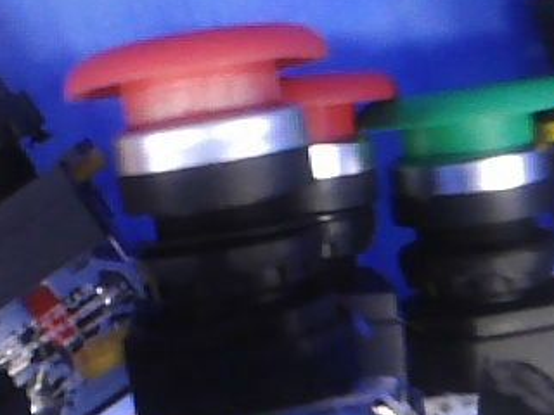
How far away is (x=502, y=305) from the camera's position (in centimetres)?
14.9

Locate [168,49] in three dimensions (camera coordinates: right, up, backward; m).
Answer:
(-0.014, 0.020, -0.108)

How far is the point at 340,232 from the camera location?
0.15 m

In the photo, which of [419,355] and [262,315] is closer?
[262,315]

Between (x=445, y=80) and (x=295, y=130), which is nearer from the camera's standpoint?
(x=295, y=130)

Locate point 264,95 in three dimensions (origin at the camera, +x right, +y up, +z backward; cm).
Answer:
(-0.2, 1.5, -11.7)

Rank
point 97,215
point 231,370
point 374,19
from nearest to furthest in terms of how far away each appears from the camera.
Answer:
point 231,370 → point 97,215 → point 374,19

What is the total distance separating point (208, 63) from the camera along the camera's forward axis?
10.9cm

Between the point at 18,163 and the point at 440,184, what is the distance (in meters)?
0.07

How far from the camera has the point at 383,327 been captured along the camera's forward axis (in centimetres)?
14.5

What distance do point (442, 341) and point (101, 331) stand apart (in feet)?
0.19

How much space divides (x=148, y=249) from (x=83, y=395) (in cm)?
3.8

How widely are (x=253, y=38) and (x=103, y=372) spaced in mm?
65

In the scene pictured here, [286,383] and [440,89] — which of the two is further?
[440,89]

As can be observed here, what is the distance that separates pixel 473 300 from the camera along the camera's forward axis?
149 millimetres

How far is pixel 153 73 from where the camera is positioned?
0.11 m

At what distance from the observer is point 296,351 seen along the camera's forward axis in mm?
115

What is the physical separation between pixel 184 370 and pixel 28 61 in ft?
0.26

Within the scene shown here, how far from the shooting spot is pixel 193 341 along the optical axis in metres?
0.11

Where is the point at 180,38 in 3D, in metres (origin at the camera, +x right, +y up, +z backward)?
(-0.012, 0.022, -0.109)

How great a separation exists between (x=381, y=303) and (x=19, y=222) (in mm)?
62

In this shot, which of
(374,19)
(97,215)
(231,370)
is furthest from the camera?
(374,19)

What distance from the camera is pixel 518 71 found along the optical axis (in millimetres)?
176
